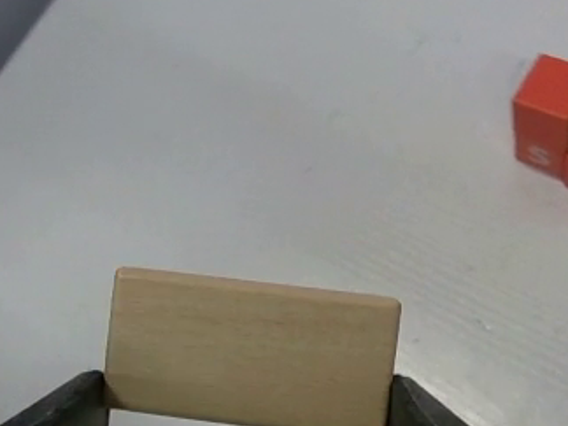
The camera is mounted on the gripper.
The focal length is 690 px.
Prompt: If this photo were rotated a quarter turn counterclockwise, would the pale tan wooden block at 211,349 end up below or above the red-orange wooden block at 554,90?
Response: below

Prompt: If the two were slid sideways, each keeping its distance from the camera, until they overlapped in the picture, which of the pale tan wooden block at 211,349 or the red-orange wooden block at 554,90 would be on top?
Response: the pale tan wooden block

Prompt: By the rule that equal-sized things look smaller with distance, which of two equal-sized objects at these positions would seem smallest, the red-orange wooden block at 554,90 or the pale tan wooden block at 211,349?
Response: the red-orange wooden block

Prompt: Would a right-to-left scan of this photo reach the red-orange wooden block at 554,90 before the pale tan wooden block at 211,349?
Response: yes

